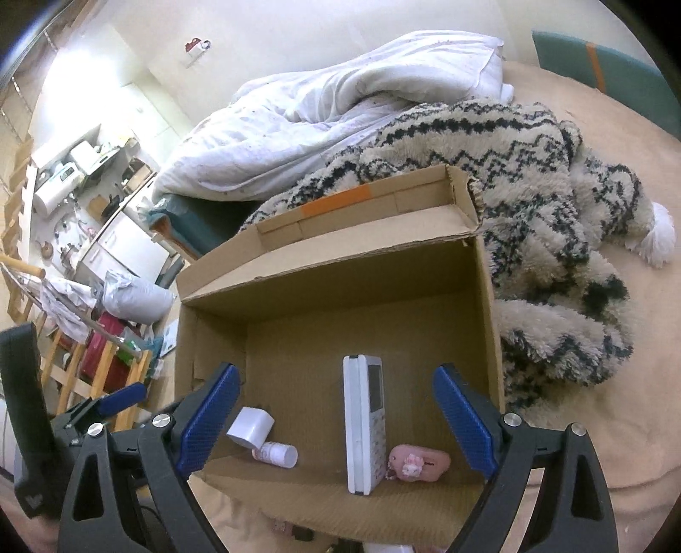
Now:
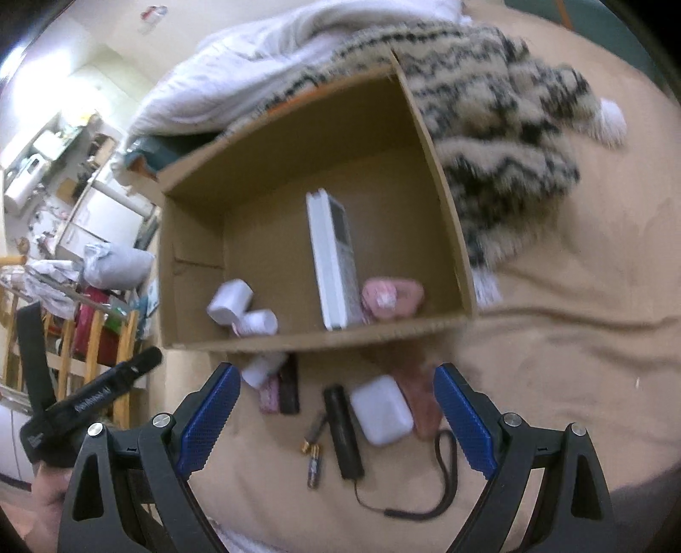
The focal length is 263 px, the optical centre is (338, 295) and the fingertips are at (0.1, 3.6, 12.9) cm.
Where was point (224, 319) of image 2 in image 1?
[243, 444]
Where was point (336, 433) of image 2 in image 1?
out of view
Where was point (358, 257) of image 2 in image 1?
[389, 415]
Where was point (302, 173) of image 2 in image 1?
[339, 306]
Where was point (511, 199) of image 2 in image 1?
[558, 381]
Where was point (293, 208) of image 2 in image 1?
[324, 343]
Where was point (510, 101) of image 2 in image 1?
[581, 250]
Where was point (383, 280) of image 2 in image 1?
[412, 450]
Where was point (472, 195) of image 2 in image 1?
[520, 370]
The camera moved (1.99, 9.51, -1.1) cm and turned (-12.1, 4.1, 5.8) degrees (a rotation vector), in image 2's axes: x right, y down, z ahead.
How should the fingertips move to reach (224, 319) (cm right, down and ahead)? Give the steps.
Same point in image 1: (243, 444)
Lens distortion: too large to triangulate
Depth by eye: about 27.9 cm
Right of the camera: about -13.0 cm
Down from the camera: about 2.8 cm
Offset = (right, down, depth) - fingertips = (-13.0, 2.8, 27.9) - (0.1, 3.6, 12.9) = (-13.1, -0.8, 15.0) cm
If I closed now, would that point be between the fingertips? no
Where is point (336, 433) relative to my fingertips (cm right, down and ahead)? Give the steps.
Same point in image 1: out of view, so can't triangulate
Depth by eye: about 20.2 cm
Right of the camera: about -0.2 cm
Down from the camera: about 11.8 cm
Offset = (right, down, depth) - fingertips = (-0.2, 11.8, 20.2) - (0.1, 3.6, 12.9) = (-0.3, 8.2, 7.3) cm
If I closed now, would that point be between the fingertips? no
